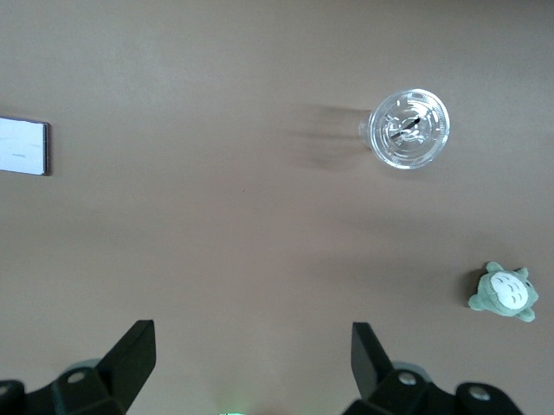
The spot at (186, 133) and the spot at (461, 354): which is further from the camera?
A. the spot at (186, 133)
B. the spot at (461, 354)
B. the spot at (461, 354)
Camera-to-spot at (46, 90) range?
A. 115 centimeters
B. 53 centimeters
B. 53 centimeters
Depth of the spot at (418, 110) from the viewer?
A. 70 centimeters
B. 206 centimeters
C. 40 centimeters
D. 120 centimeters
C. 40 centimeters
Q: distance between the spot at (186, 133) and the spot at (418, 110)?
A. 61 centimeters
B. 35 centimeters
B. 35 centimeters
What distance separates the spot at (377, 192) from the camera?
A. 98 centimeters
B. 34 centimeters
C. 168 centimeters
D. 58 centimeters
D. 58 centimeters
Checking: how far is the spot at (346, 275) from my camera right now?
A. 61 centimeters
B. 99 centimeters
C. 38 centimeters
A. 61 centimeters
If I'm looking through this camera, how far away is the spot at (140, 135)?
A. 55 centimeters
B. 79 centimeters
A. 55 centimeters
